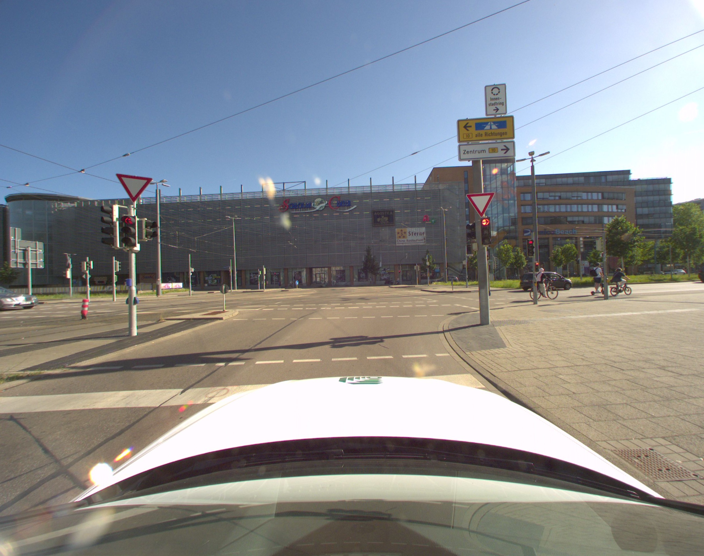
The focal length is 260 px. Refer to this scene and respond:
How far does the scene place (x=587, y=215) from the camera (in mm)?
67129

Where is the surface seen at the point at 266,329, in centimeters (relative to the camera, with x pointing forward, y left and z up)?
(794, 273, -157)

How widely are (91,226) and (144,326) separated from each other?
8610 centimetres

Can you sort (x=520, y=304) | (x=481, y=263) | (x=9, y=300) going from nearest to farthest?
(x=520, y=304)
(x=9, y=300)
(x=481, y=263)

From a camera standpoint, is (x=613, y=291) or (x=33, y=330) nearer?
(x=33, y=330)

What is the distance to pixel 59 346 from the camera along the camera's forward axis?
5.99 metres

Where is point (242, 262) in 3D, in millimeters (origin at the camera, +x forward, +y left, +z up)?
(64354, 27986, 3315)

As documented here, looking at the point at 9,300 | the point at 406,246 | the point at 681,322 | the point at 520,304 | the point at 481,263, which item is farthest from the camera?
the point at 406,246

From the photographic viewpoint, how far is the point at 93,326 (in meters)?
8.85

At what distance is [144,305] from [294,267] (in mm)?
47067

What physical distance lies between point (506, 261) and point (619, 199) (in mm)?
55221

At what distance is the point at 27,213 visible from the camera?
6634 cm

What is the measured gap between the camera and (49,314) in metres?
13.5

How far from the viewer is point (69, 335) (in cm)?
734

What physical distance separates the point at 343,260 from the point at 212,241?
32.9 m

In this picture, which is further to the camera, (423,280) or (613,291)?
(423,280)

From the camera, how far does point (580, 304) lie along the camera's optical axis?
11.8m

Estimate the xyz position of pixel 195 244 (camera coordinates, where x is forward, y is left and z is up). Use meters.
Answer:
(65.63, 40.29, 7.84)

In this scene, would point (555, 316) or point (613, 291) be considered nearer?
point (555, 316)

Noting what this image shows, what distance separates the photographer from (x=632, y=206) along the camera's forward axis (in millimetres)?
70095

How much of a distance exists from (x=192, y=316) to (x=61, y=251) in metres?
89.5

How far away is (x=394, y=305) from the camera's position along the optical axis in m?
13.6

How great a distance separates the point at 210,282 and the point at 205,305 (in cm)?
5643
